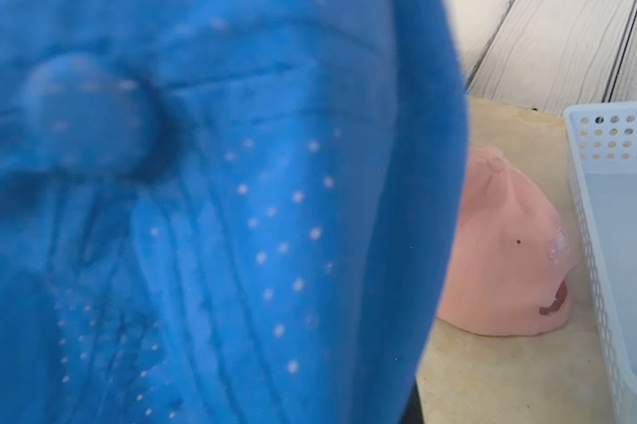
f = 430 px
What direction should the gripper shift laterally to get closer to the pink cap near (513,260)? -> right
Would a straight-line move of 6 inches from the gripper's fingertips be enough to reach the blue cap near (117,135)? -> yes
Compared with the pink cap near (513,260), is the blue cap near (117,135) farther from the camera or closer to it? -> closer
To get the blue cap near (117,135) to the pink cap near (513,260), which way does it have to go in the frame: down or up? -> down
